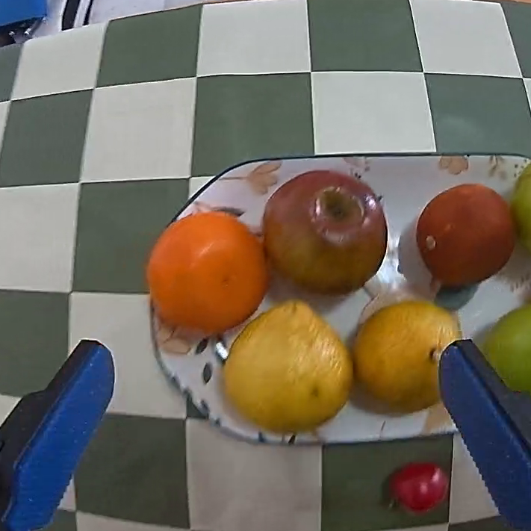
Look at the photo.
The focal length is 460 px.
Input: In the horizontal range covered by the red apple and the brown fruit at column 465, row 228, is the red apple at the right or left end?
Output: left
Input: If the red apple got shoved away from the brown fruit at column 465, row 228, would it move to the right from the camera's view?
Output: no
